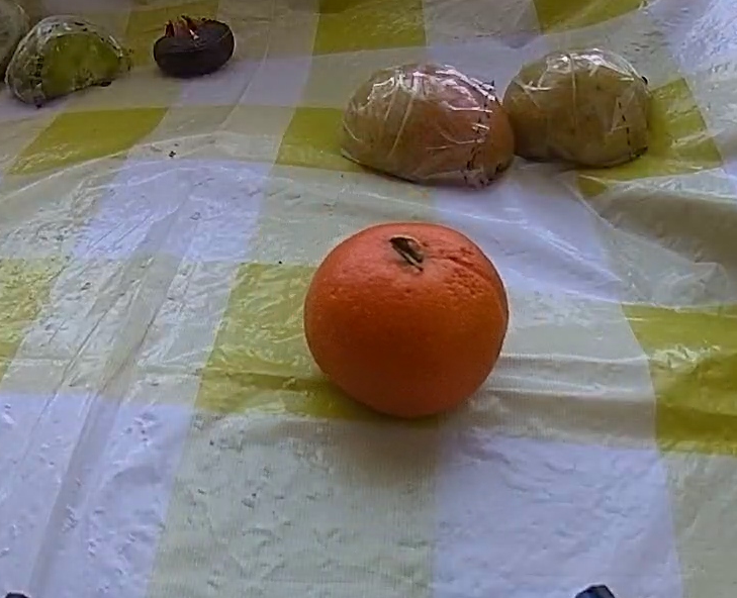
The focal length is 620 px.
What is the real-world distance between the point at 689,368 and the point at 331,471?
106 millimetres

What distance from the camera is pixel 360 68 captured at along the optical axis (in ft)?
0.956

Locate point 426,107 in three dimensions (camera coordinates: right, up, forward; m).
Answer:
(0.021, 0.068, 0.212)

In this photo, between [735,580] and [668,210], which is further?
[668,210]

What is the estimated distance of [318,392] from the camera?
14.8cm

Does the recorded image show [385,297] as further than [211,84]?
No

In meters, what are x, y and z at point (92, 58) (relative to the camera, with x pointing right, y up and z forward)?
(-0.136, 0.131, 0.286)

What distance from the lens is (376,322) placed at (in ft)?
0.421

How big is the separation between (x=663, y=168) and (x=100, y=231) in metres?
0.196

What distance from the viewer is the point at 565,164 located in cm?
23.0

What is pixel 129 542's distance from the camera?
0.377 ft

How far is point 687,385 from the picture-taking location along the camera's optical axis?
6.18 inches

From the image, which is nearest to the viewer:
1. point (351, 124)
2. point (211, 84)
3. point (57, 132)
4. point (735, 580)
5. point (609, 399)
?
point (735, 580)

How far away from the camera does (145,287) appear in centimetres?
17.4

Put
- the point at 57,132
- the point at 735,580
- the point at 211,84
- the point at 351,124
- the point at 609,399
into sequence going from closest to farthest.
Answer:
the point at 735,580 < the point at 609,399 < the point at 351,124 < the point at 57,132 < the point at 211,84

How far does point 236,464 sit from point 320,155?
0.448ft

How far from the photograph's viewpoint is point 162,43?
0.289 metres

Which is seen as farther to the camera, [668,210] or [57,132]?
[57,132]

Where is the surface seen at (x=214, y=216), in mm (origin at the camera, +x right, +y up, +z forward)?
(-50, 28, 201)

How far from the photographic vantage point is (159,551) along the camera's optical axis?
0.376 ft

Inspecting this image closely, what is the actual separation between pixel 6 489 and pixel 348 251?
9.6 cm

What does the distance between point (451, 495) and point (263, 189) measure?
0.422ft
